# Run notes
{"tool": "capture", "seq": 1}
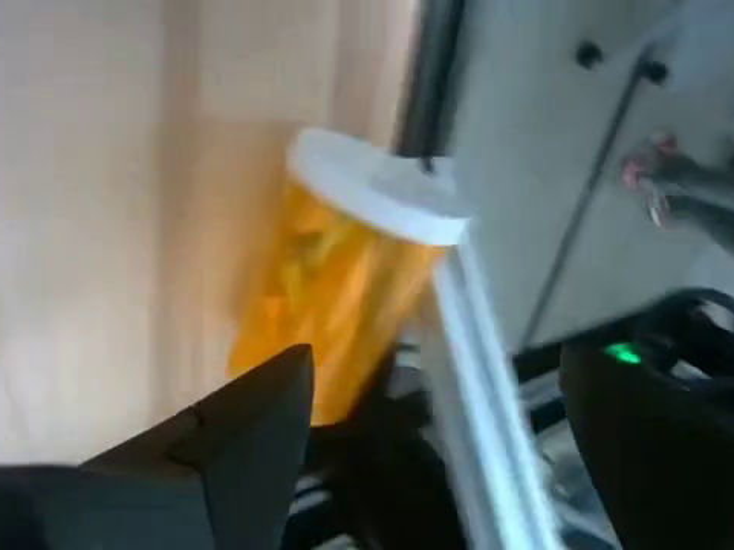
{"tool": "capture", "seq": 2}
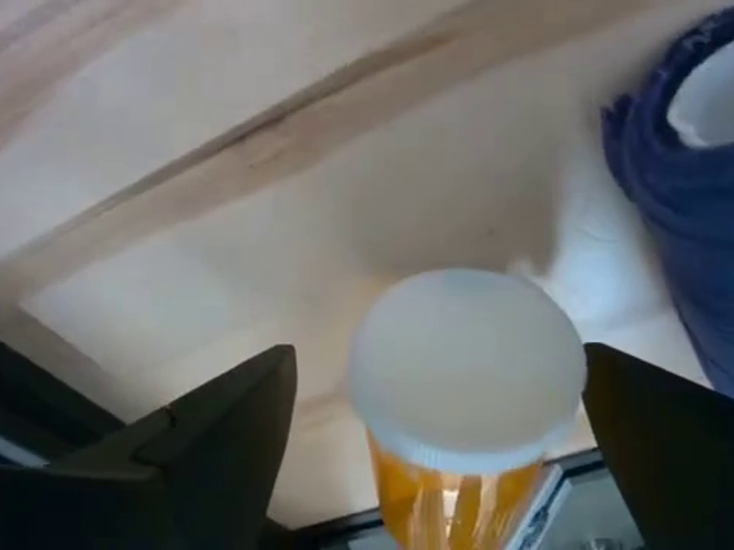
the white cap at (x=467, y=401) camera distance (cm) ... 9
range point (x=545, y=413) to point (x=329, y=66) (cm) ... 8
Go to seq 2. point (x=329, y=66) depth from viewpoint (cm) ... 10
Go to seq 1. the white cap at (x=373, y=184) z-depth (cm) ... 13
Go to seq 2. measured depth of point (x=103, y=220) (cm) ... 12
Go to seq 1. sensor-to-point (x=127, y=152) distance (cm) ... 12
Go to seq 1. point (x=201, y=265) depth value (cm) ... 15
